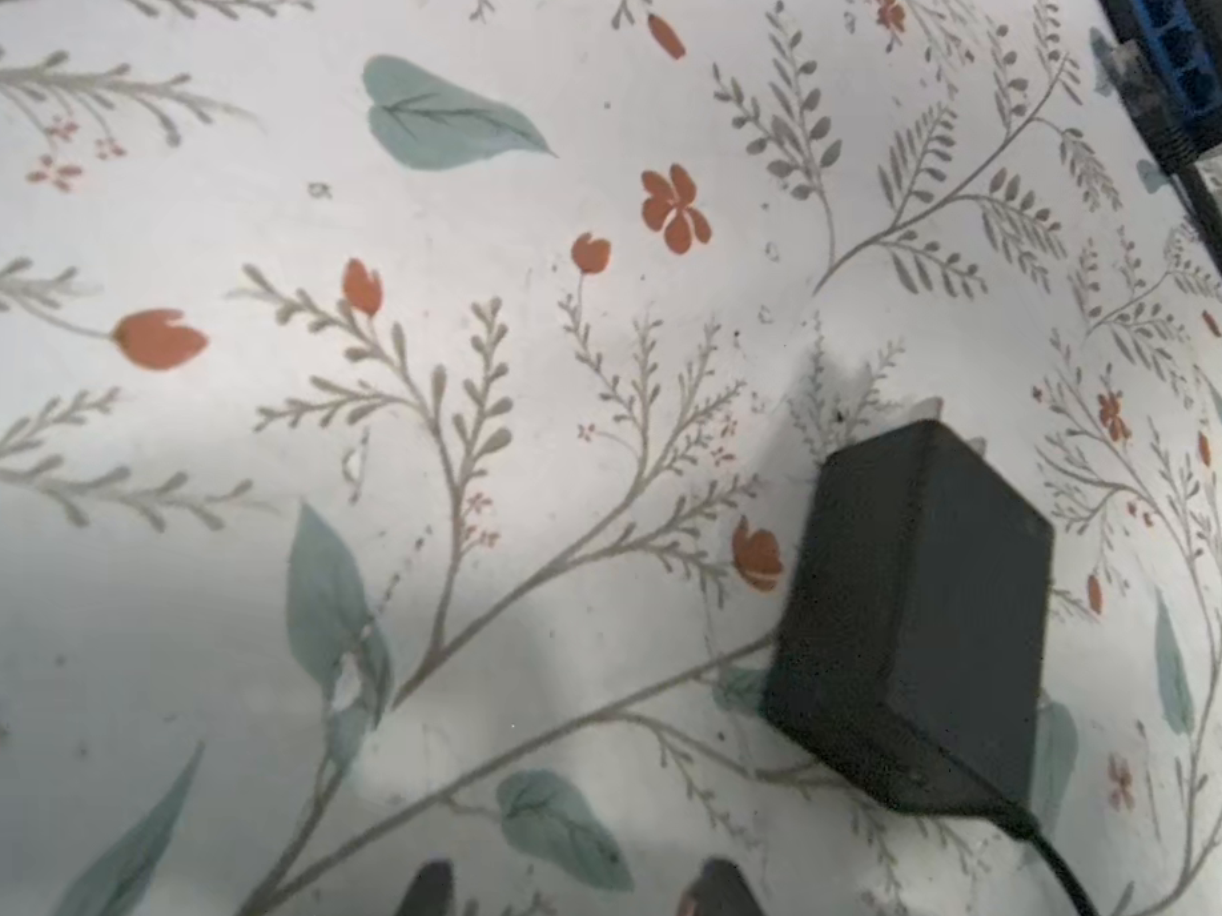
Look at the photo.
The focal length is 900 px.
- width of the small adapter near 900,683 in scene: 4.1 cm
